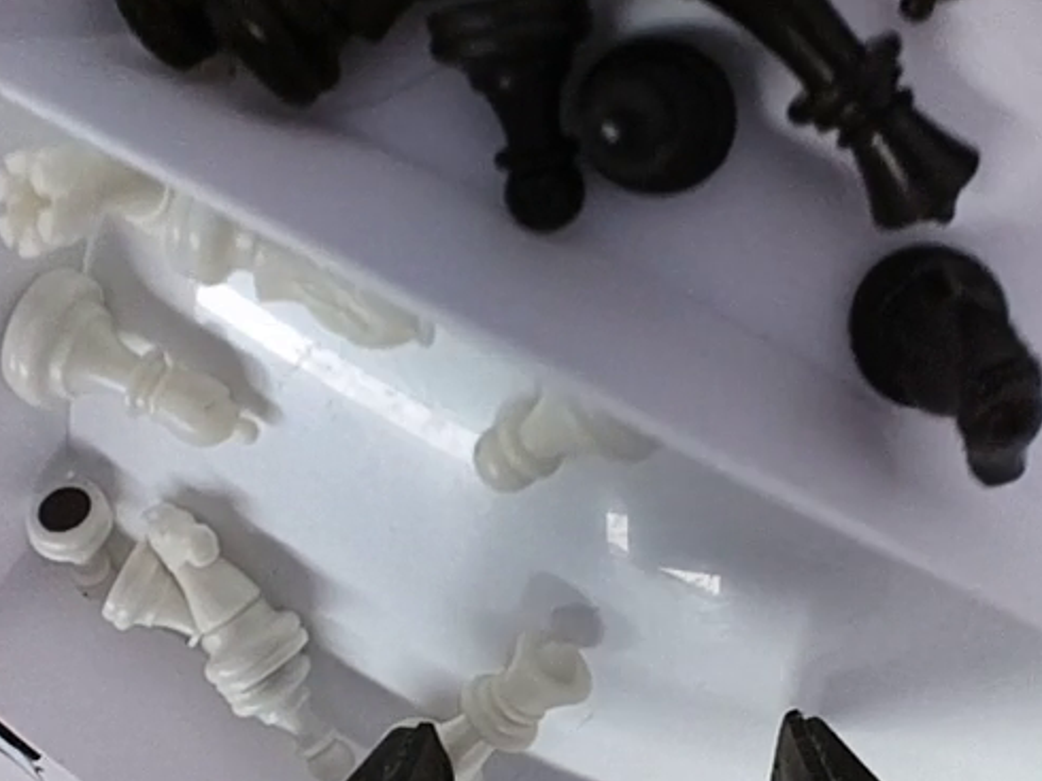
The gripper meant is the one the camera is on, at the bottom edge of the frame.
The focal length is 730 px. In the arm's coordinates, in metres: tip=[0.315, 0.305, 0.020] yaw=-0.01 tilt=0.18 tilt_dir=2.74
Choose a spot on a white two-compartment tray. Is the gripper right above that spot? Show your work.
White two-compartment tray: pixel (809, 556)
Where the gripper would land: (613, 722)
Error right in the image ~ 0.024 m
Error up in the image ~ 0.033 m
Image right, in the arm's axes = (cos(yaw), sin(yaw)) = (cos(-0.01), sin(-0.01)) = (1.000, -0.010)
Image up, in the arm's axes = (-sin(yaw), cos(yaw)) = (0.010, 1.000)
Move = error right * image right + error up * image up = 0.024 * (1.000, -0.010) + 0.033 * (0.010, 1.000) = (0.024, 0.033) m
Target = tip + move = (0.315, 0.305) + (0.024, 0.033) = (0.339, 0.338) m
Length of the move = sqrt(0.024**2 + 0.033**2) = 0.041 m
Lined up (within 0.02 m)? 0.041 >= 0.02, so no
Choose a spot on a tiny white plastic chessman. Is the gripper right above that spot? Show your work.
Tiny white plastic chessman: pixel (66, 354)
Where the gripper would land: (613, 722)
Error right in the image ~ -0.071 m
Error up in the image ~ 0.060 m
Image right, in the arm's axes = (cos(yaw), sin(yaw)) = (cos(-0.01), sin(-0.01)) = (1.000, -0.010)
Image up, in the arm's axes = (-sin(yaw), cos(yaw)) = (0.010, 1.000)
Move = error right * image right + error up * image up = -0.071 * (1.000, -0.010) + 0.060 * (0.010, 1.000) = (-0.070, 0.061) m
Target = tip + move = (0.315, 0.305) + (-0.070, 0.061) = (0.245, 0.366) m
Length of the move = sqrt((-0.070)**2 + 0.061**2) = 0.093 m
Lined up (within 0.02 m)? 0.093 >= 0.02, so no
